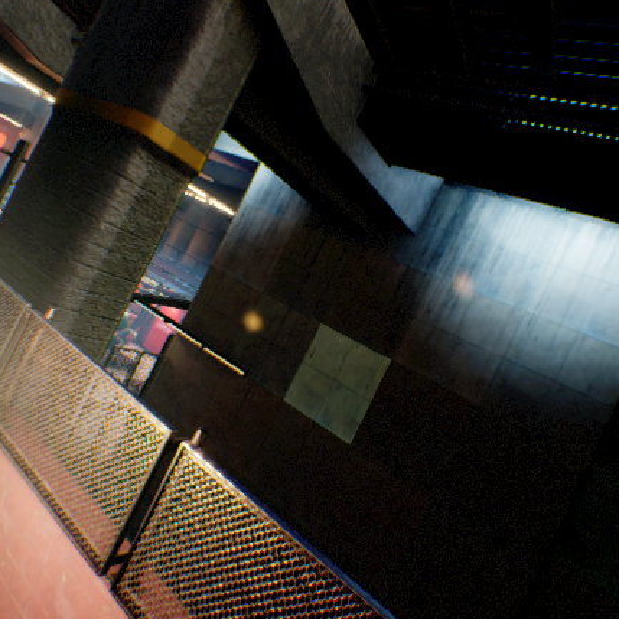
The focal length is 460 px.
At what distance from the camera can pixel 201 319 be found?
63.5 ft

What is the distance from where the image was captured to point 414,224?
583 inches

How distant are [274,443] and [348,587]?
1397 centimetres

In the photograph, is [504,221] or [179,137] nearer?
[179,137]

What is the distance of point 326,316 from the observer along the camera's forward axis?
1625cm

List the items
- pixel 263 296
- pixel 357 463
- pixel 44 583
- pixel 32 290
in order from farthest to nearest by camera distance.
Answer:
pixel 263 296, pixel 357 463, pixel 32 290, pixel 44 583

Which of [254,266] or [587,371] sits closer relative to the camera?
[587,371]

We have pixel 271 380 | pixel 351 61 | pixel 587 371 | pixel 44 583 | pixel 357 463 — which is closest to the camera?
pixel 44 583

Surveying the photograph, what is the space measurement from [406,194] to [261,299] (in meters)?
7.07

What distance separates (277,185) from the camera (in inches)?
745

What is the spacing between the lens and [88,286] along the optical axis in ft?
26.9

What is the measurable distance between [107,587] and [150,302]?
17.4 meters

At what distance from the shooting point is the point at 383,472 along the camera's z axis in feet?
45.7

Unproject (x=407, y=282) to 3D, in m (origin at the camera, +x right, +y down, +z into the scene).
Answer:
(3.27, -0.90, 14.94)

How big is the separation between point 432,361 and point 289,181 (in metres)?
6.87

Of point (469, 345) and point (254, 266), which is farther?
point (254, 266)

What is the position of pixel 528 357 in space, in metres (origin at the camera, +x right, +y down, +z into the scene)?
(6.17, 1.33, 12.49)

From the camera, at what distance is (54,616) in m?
3.73

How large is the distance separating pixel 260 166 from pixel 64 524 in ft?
57.9

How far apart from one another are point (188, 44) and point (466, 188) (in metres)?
9.93

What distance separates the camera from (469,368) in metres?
13.3

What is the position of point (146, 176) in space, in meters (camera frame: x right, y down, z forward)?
(-2.78, -2.29, 8.19)

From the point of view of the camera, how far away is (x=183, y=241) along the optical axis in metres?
72.5
